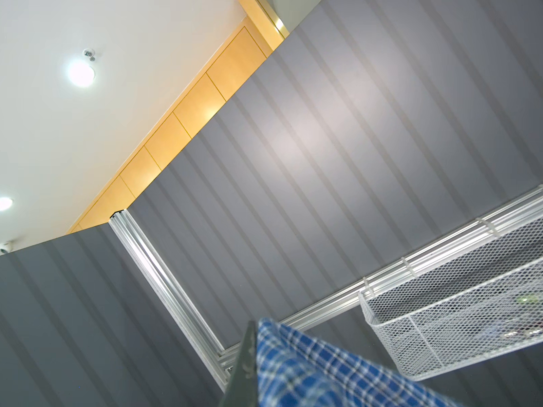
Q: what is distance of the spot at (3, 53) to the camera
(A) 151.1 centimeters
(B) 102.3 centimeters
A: (B)
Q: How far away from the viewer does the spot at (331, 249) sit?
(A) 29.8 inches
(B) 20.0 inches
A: (B)
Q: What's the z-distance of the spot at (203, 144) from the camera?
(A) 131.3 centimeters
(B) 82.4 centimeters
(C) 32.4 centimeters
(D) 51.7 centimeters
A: (D)
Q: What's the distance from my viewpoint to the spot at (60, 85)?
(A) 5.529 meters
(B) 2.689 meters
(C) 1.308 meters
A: (C)
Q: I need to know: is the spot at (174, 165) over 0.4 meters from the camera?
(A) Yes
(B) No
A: (A)
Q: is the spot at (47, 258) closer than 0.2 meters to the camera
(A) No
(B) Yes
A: (A)
